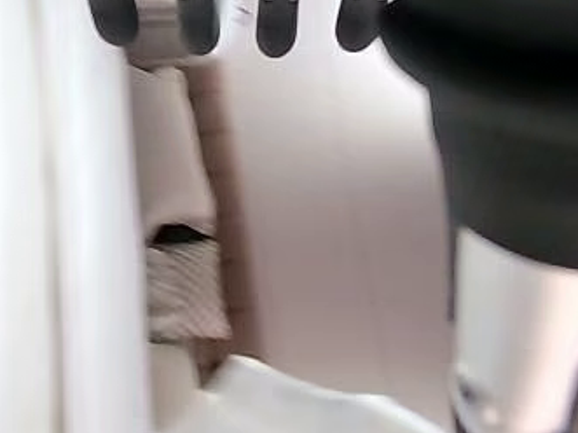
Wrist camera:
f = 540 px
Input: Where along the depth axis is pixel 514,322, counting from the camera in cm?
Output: The camera is 12.2 cm from pixel 514,322.
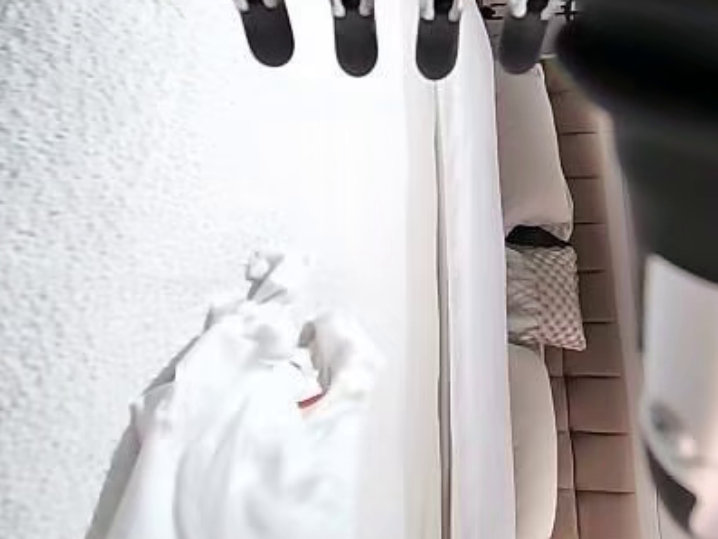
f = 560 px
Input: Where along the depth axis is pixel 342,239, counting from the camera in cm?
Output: The camera is 69.5 cm from pixel 342,239.
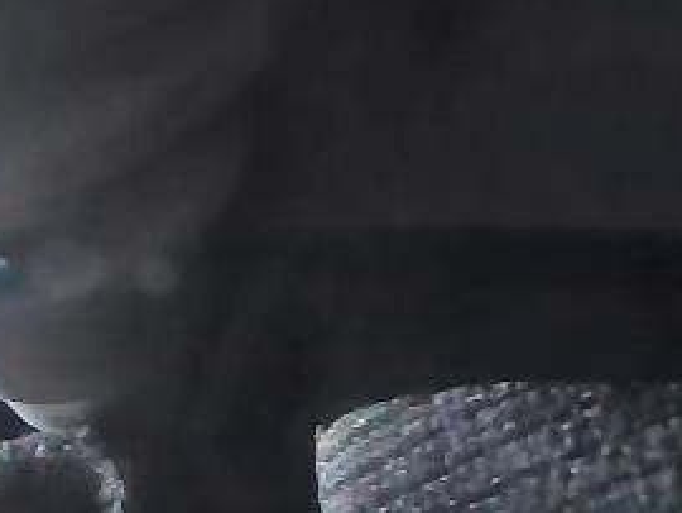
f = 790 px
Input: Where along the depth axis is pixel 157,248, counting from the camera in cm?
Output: The camera is 6.7 cm from pixel 157,248.
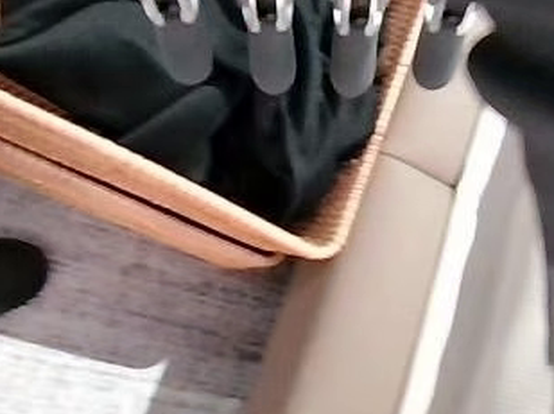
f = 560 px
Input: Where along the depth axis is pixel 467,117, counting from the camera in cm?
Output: The camera is 48.9 cm from pixel 467,117.
